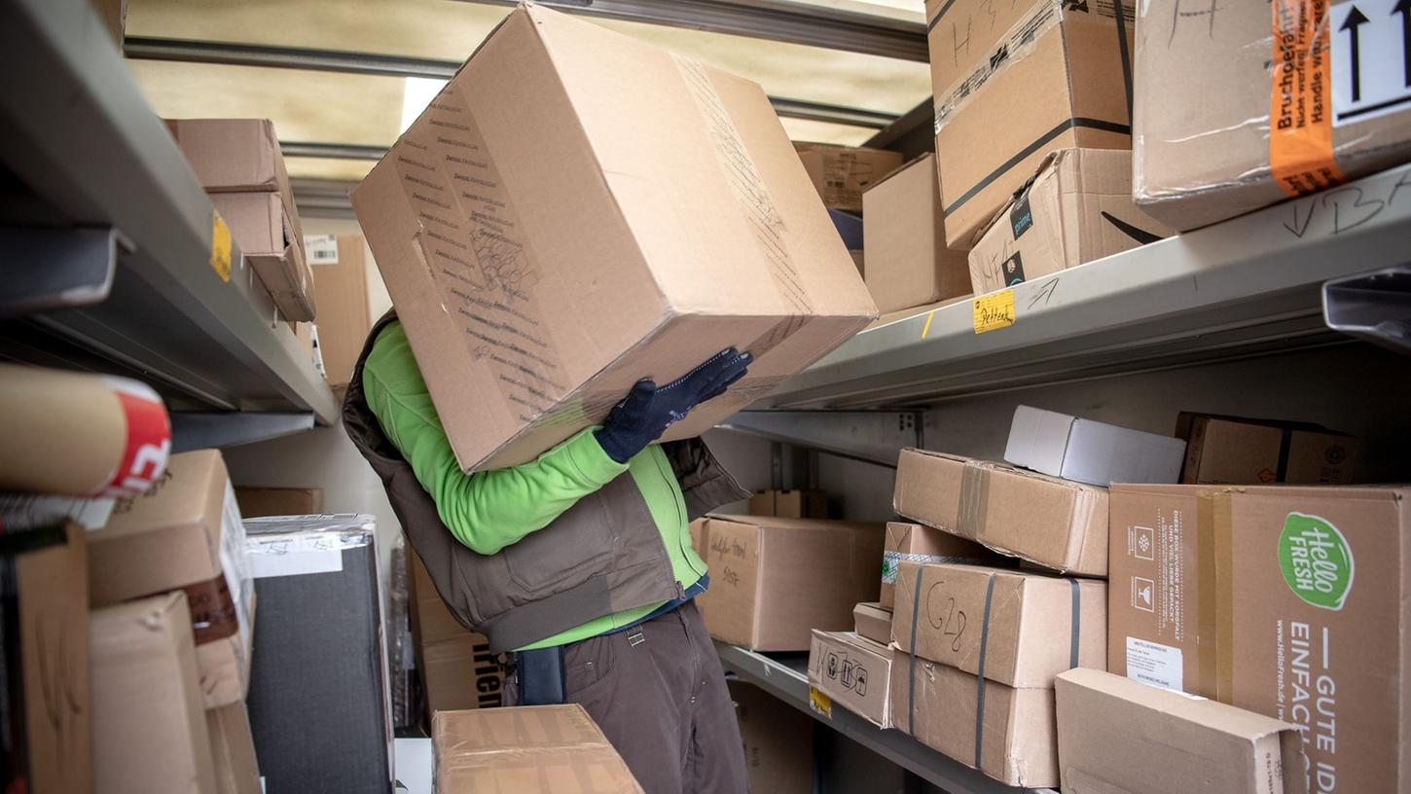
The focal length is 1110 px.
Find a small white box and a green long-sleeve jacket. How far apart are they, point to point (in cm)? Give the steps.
Small white box: at (1091, 449), depth ≈ 160.3 cm
Green long-sleeve jacket: at (515, 486), depth ≈ 156.0 cm
Offset in the image plane ≈ 82.8 cm
Depth offset = 160.3 - 156.0 = 4.3 cm
Distance = √(offset in the image plane² + depth offset²) = √(82.8² + 4.3²) = 82.9 cm
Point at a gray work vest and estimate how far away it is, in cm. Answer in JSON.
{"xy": [546, 558], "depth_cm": 170.1}
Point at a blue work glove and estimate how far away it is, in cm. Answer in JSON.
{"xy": [667, 404], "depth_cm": 146.5}
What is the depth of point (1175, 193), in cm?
118.4
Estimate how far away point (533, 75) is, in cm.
133.7
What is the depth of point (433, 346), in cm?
147.1
